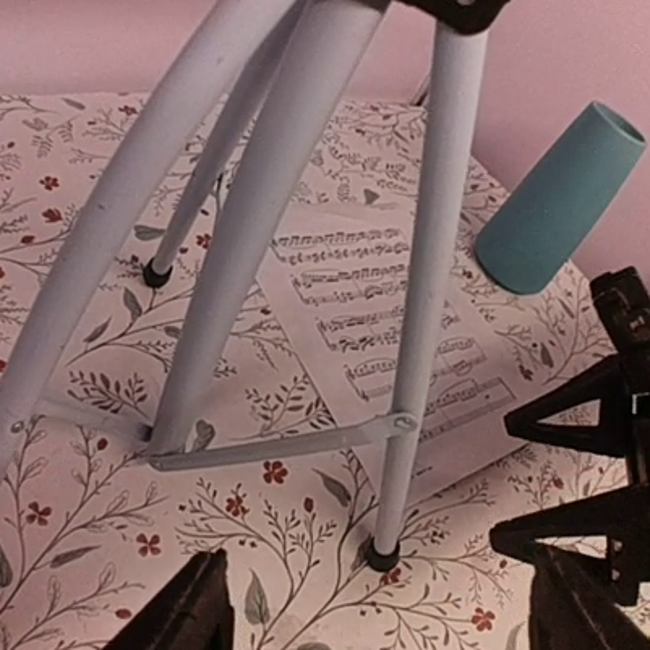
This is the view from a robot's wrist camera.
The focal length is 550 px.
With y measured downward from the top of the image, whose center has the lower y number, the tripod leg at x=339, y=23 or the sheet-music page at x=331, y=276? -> the tripod leg
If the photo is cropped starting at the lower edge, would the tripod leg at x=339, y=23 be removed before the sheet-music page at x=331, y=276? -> no
